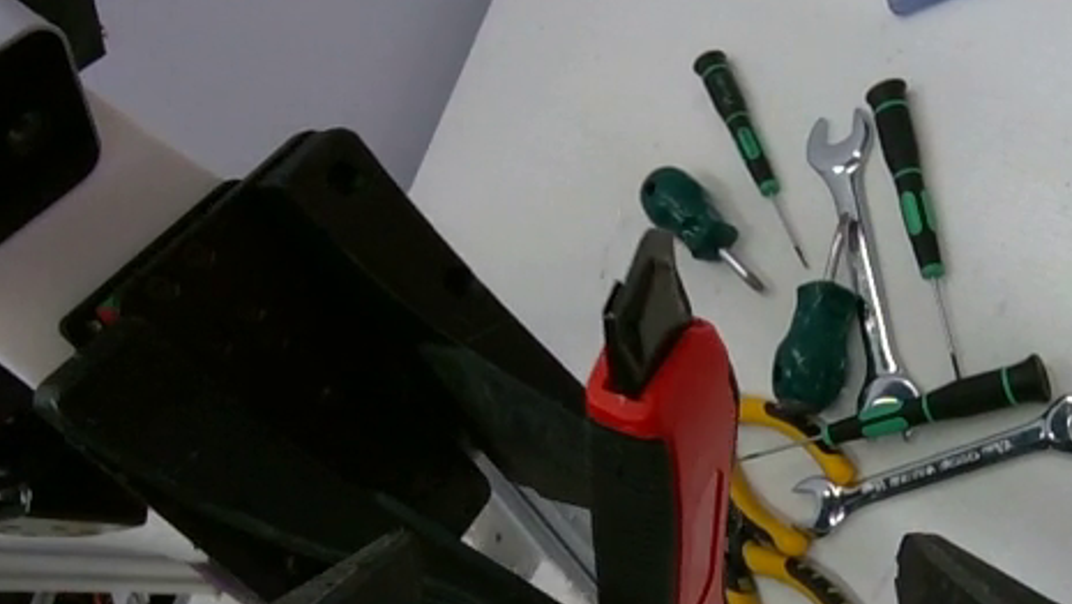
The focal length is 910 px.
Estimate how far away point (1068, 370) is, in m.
0.36
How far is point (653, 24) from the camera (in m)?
0.56
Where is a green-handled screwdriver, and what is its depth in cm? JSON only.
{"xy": [678, 206], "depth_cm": 48.5}
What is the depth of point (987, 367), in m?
0.38
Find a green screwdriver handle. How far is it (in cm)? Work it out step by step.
Position in the image: (1020, 383)
Edge pixels: (839, 420), (1047, 377)
Apparent span = √((1047 - 839)² + (420 - 377)²) = 212 px
Physical span ≈ 8.9 cm
Distance from the camera = focal length · physical span / apparent span = 910 · 8.9 / 212 = 38.2 cm
